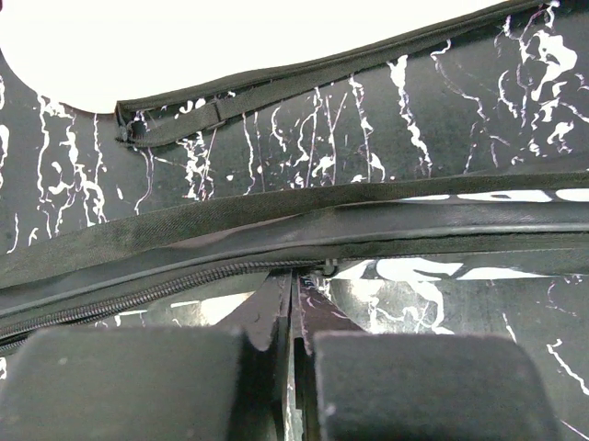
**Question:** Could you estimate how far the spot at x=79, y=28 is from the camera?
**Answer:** About 30.9 centimetres.

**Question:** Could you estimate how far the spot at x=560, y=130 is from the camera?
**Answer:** About 28.3 centimetres.

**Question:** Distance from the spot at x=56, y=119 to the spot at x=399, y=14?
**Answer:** About 31.9 centimetres.

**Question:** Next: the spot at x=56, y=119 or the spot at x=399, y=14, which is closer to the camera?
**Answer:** The spot at x=399, y=14.

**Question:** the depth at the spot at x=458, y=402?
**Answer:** About 3.0 centimetres.

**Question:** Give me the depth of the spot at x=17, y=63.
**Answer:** About 31.5 centimetres.

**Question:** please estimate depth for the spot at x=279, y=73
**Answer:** About 29.8 centimetres.

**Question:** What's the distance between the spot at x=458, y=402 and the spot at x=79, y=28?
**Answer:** About 39.1 centimetres.

